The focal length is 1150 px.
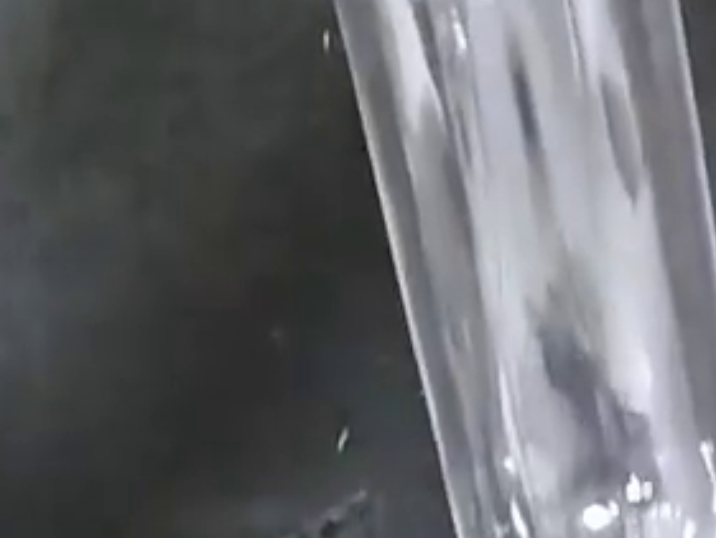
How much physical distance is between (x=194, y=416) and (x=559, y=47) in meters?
0.082

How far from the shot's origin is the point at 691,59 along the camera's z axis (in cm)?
16.4

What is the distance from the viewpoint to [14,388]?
0.182 metres

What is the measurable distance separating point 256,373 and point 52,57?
0.053 meters

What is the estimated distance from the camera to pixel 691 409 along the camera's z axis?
0.141 metres

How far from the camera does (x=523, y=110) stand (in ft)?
0.442

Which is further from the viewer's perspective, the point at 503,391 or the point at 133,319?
the point at 133,319

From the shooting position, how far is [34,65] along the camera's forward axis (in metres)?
0.176

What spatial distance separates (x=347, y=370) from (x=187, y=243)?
0.099ft

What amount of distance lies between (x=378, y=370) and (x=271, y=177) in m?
0.033

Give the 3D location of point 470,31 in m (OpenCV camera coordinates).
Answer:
(0.013, -0.027, 0.135)

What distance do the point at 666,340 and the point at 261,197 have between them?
0.214 ft

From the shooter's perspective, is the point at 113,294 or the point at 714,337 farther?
the point at 113,294

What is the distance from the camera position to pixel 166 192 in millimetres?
176

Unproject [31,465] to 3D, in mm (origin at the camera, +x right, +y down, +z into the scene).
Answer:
(-50, 31, 183)

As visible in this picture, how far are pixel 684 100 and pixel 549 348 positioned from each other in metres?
0.036

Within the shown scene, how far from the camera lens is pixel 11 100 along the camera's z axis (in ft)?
0.581

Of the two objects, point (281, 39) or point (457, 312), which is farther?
point (281, 39)

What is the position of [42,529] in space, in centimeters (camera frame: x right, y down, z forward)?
(-4.9, 4.1, 18.4)

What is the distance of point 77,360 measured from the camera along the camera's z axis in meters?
0.181

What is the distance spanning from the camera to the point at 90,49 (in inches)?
6.88
